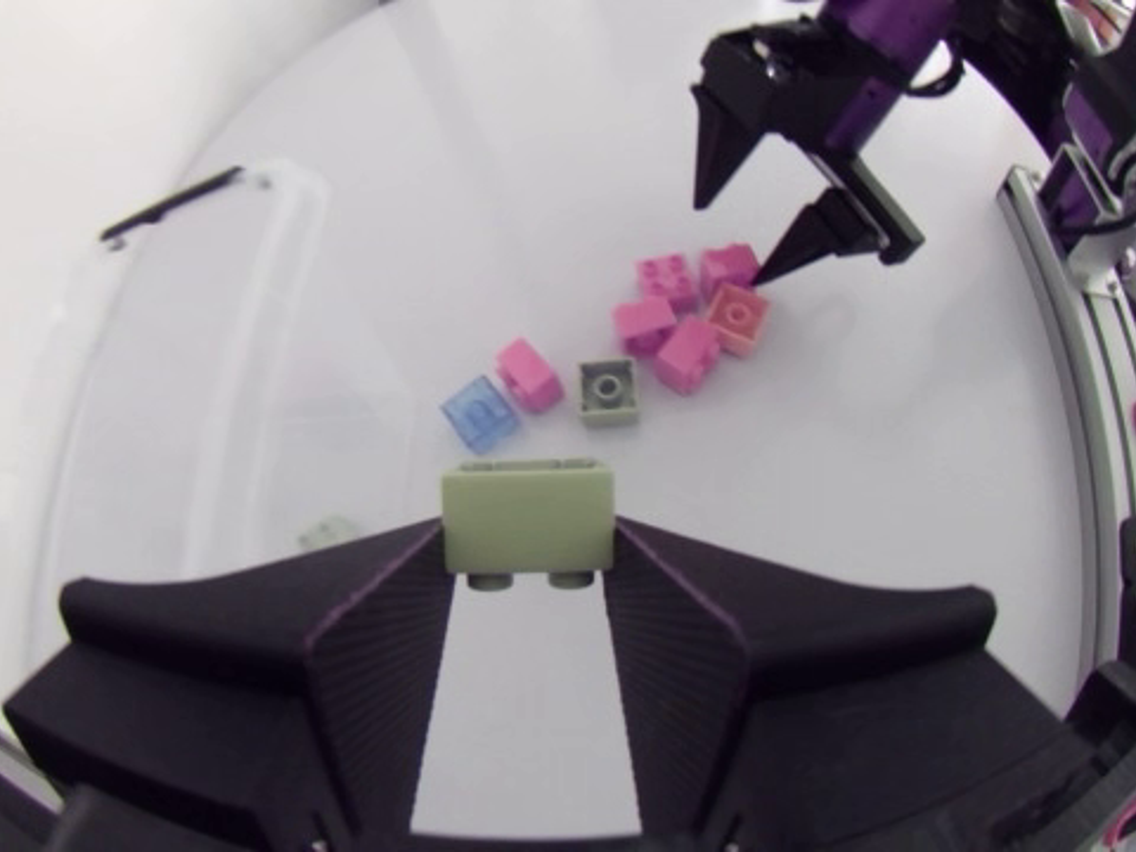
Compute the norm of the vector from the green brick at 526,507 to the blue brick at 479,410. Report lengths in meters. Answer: 0.204 meters
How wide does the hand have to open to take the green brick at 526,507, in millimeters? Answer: 20 millimeters
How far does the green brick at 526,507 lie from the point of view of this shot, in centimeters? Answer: 9.4 centimeters
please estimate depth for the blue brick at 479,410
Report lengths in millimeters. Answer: 296 millimeters
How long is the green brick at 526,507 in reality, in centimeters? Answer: 3.1 centimeters
